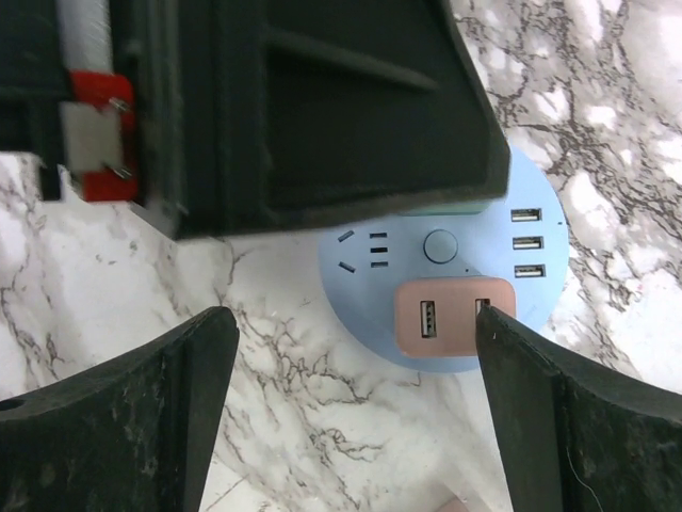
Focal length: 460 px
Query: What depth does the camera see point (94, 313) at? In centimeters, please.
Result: I'd say 24.9 centimeters.
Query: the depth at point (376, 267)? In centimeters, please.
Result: Maybe 19.2 centimeters.
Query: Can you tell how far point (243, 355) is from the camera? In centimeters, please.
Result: Close to 23.6 centimeters.
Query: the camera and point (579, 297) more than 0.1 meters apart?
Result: yes
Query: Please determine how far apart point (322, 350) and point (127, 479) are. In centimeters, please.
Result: Straight line: 14.7 centimeters.
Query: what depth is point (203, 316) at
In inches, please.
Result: Somewhere near 5.3 inches.
